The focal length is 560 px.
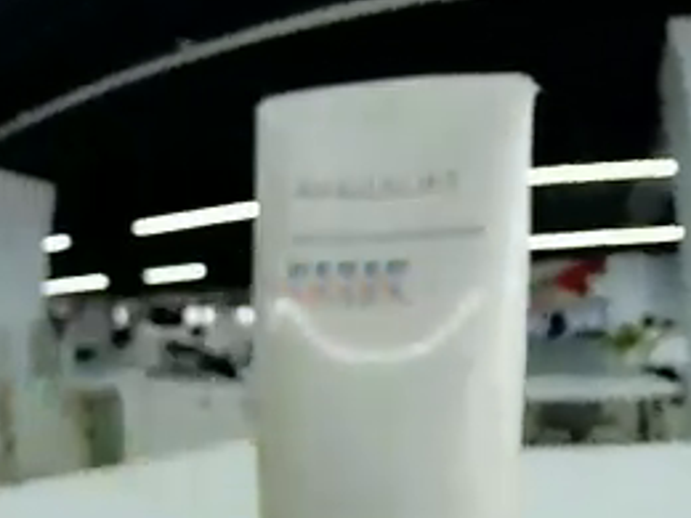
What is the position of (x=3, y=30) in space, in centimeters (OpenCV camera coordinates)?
(-223.0, -150.4, 296.5)

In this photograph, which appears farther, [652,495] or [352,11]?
[352,11]

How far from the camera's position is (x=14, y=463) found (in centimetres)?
289.0

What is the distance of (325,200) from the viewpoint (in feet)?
0.270

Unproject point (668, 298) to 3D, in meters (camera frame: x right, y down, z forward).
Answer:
(2.999, 0.338, 4.648)

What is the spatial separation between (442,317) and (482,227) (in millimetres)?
14

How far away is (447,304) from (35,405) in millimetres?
3736

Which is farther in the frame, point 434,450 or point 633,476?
point 633,476

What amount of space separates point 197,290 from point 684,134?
4212 mm

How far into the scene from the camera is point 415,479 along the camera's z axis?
0.080m

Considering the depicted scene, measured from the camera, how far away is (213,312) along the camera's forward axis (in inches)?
197.96

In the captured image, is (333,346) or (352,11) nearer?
(333,346)

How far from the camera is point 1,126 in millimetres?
3995

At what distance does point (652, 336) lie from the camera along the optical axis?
4.282 metres

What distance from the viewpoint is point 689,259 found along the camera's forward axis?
2.544 meters

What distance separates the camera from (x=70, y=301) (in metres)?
5.086

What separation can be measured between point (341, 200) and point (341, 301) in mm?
15

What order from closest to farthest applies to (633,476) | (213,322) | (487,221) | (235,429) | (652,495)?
(487,221) → (652,495) → (633,476) → (235,429) → (213,322)

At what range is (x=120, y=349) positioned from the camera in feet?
16.384

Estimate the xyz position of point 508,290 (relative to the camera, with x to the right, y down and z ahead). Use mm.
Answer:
(23, 4, 78)

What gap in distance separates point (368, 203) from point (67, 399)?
12.349 ft

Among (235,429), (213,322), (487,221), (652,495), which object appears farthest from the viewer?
(213,322)

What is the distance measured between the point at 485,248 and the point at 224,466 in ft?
2.826
